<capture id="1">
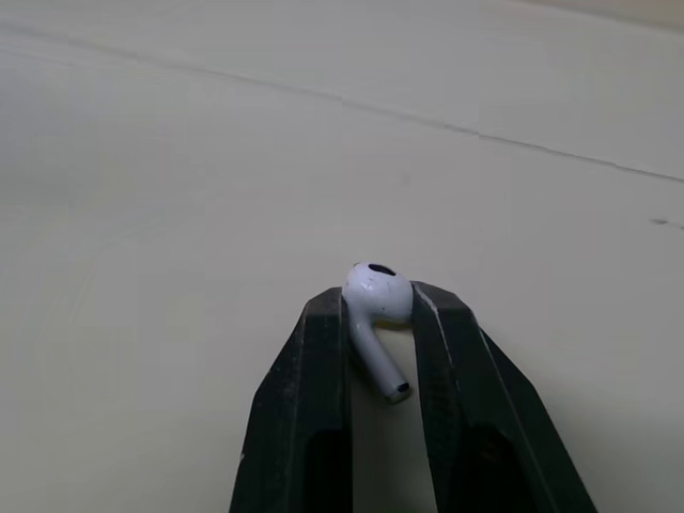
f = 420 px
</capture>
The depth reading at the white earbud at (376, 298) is 9.3 centimetres.
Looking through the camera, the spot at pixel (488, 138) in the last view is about 15.9 centimetres away.
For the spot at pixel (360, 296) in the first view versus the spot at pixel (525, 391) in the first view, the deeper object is the spot at pixel (360, 296) in the first view.
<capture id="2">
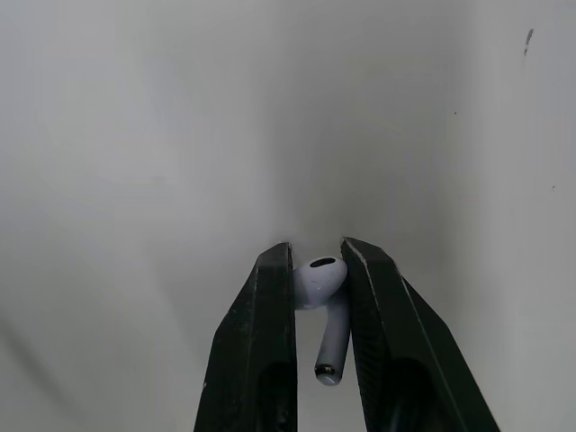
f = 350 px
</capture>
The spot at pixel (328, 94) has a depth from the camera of 8.8 centimetres.
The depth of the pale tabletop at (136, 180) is 9.6 centimetres.
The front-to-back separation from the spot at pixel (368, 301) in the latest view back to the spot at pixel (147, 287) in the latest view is 3.5 centimetres.
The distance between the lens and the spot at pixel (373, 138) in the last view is 9.2 centimetres.
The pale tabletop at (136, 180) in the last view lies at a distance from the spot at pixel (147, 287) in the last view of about 3.4 centimetres.
